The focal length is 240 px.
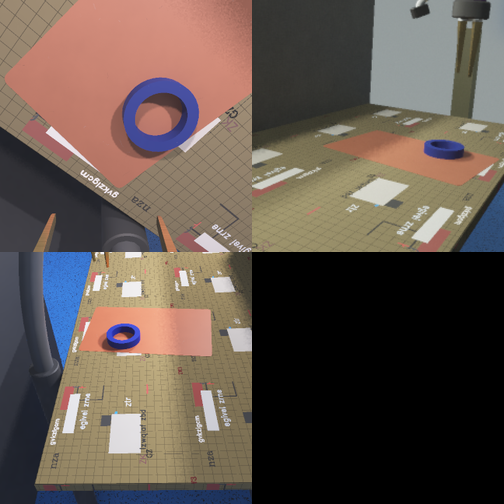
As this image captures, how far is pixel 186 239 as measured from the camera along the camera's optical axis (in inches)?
19.22

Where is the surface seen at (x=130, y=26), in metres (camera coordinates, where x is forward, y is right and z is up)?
(0.329, 0.006, 0.134)

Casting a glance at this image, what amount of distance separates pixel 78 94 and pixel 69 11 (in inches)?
4.41

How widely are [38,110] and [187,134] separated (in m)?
0.226

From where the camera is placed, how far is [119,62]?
1.131ft

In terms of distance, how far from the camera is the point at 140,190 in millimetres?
433

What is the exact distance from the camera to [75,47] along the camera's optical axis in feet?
1.085

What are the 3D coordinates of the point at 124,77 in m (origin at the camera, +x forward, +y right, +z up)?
(0.354, -0.002, 0.070)

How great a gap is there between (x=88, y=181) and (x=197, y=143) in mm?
192

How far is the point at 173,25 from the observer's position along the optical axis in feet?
1.099

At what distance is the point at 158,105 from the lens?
0.376 m

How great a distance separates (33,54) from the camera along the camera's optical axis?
32.7 cm

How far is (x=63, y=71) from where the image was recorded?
34.0cm

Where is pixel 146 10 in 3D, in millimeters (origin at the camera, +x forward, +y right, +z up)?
(324, 26, 152)

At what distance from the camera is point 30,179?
0.848 metres
